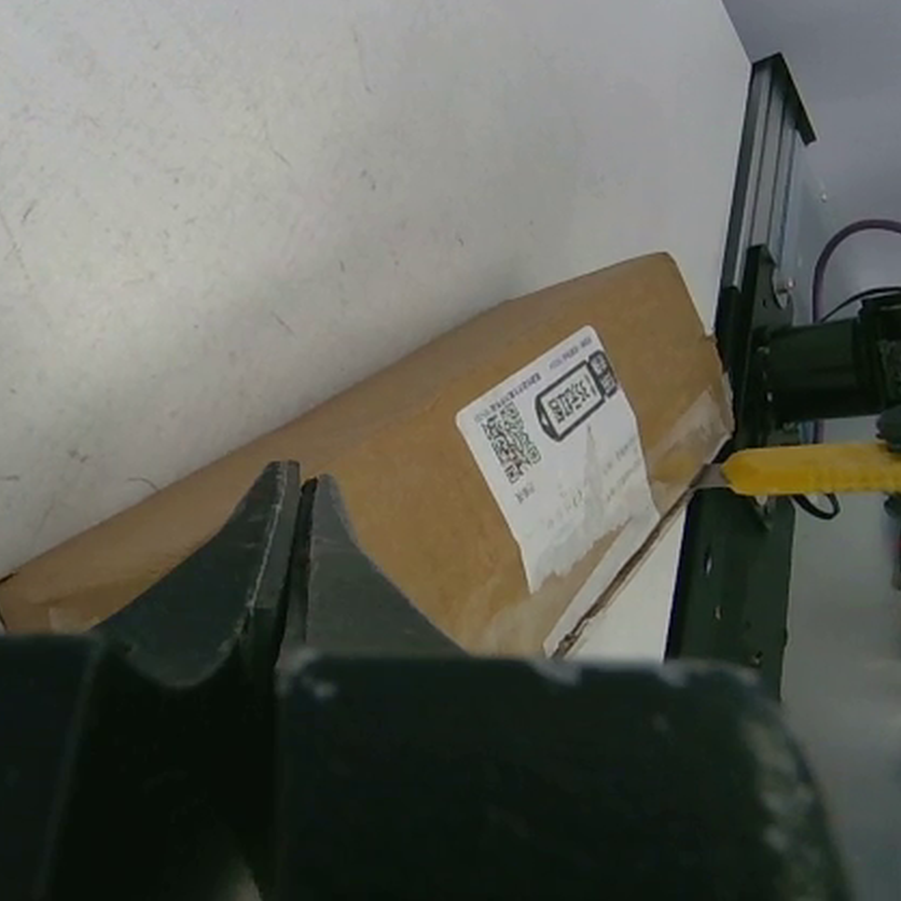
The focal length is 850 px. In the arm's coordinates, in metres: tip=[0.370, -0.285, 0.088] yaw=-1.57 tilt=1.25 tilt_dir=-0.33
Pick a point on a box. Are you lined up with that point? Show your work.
Box: pixel (511, 464)
Spot straight below the gripper: (109, 511)
Error right in the picture ≈ 0.068 m
Error up in the picture ≈ 0.013 m
Picture right, in the arm's axes = (cos(yaw), sin(yaw)) = (cos(-1.57), sin(-1.57)) = (0.001, -1.000)
Picture up, in the arm's axes = (-sin(yaw), cos(yaw)) = (1.000, 0.001)
Move = error right × picture right + error up × picture up = 0.068 × (0.001, -1.000) + 0.013 × (1.000, 0.001) = (0.013, -0.068) m
Target = tip + move = (0.370, -0.285) + (0.013, -0.068) = (0.383, -0.353) m
Length of the move = √(0.013² + (-0.068)²) = 0.069 m
Lined up (within 0.02 m)? 0.069 ≥ 0.02, so no
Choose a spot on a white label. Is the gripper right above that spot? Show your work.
White label: pixel (550, 436)
Spot straight below the gripper: (109, 511)
Error right in the picture ≈ 0.086 m
Error up in the picture ≈ 0.022 m
Picture right, in the arm's axes = (cos(yaw), sin(yaw)) = (cos(-1.57), sin(-1.57)) = (0.001, -1.000)
Picture up, in the arm's axes = (-sin(yaw), cos(yaw)) = (1.000, 0.001)
Move = error right × picture right + error up × picture up = 0.086 × (0.001, -1.000) + 0.022 × (1.000, 0.001) = (0.022, -0.086) m
Target = tip + move = (0.370, -0.285) + (0.022, -0.086) = (0.392, -0.371) m
Length of the move = √(0.022² + (-0.086)²) = 0.089 m
Lined up (within 0.02 m)? 0.089 ≥ 0.02, so no
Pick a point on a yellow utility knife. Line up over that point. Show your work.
Yellow utility knife: pixel (856, 464)
Spot straight below the gripper: (109, 511)
Error right in the picture ≈ 0.170 m
Error up in the picture ≈ 0.019 m
Picture right, in the arm's axes = (cos(yaw), sin(yaw)) = (cos(-1.57), sin(-1.57)) = (0.001, -1.000)
Picture up, in the arm's axes = (-sin(yaw), cos(yaw)) = (1.000, 0.001)
Move = error right × picture right + error up × picture up = 0.170 × (0.001, -1.000) + 0.019 × (1.000, 0.001) = (0.019, -0.170) m
Target = tip + move = (0.370, -0.285) + (0.019, -0.170) = (0.389, -0.455) m
Length of the move = √(0.019² + (-0.170)²) = 0.171 m
Lined up before moving (within 0.02 m)? 0.171 ≥ 0.02, so no
